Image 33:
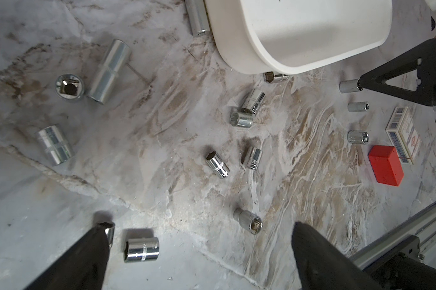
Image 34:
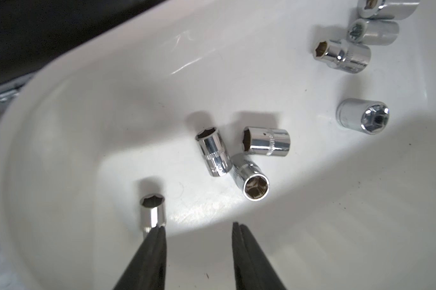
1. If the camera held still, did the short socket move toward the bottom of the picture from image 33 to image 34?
No
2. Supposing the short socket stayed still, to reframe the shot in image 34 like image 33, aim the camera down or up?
Up
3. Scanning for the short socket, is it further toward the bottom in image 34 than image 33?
No
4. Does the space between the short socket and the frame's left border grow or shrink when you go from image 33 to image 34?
Grow
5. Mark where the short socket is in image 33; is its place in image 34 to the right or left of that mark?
Right
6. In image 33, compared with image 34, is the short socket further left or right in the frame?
Left
